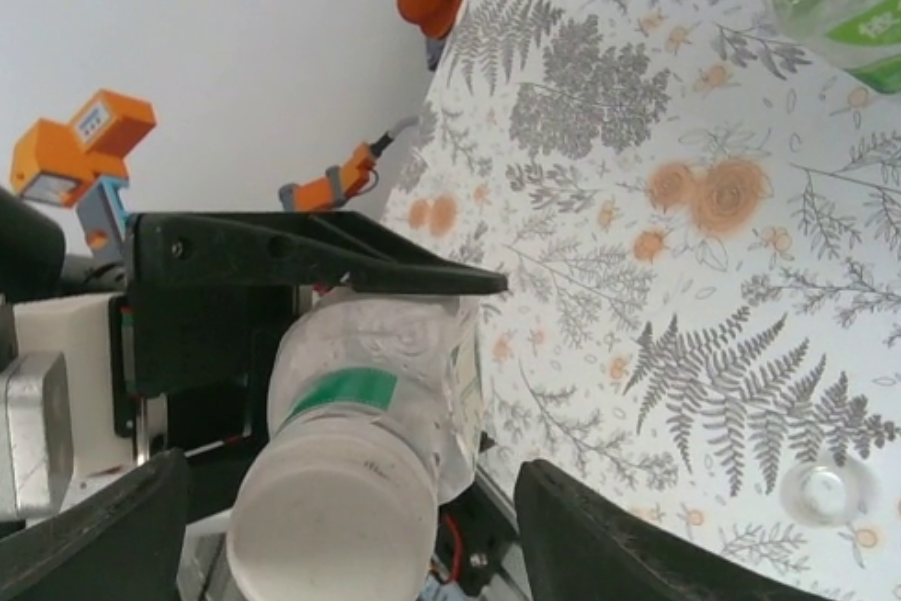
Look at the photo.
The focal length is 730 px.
How far ahead of the fingertips, along the approach axis, is the loose small cap near column 824, row 486?
About 0.108m.

How far is the green-tinted bottle near column 870, row 11 beyond where the jaws currently end, along the gripper axis?
About 0.205m, forward only.

What is the distance that the fingertips are from the white cap near column 330, row 530?
The fingertips are 0.017m from the white cap near column 330, row 530.

gripper has to go left to reach the loose small cap near column 824, row 486? (yes/no)
no

